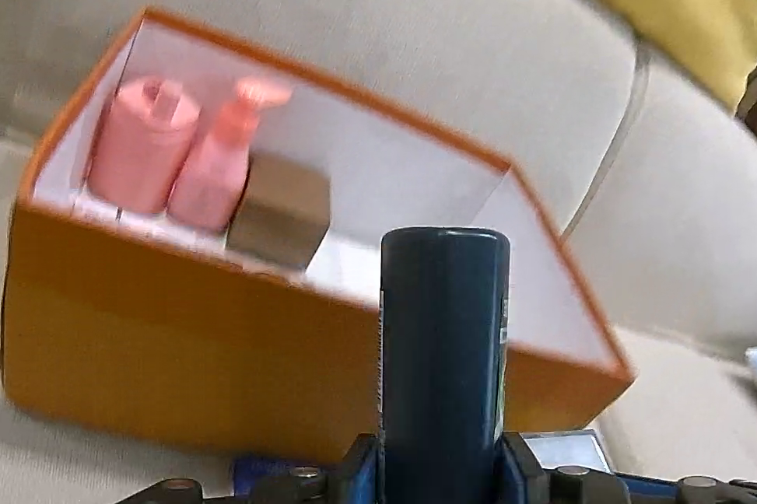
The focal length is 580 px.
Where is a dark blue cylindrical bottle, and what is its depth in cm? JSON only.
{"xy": [443, 335], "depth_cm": 10.7}
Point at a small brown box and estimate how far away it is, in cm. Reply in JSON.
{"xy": [279, 215], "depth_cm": 33.7}
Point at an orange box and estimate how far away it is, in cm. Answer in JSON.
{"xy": [194, 351], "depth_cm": 20.1}
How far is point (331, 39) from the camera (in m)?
0.380
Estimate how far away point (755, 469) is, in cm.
58.8
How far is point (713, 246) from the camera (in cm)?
67.7
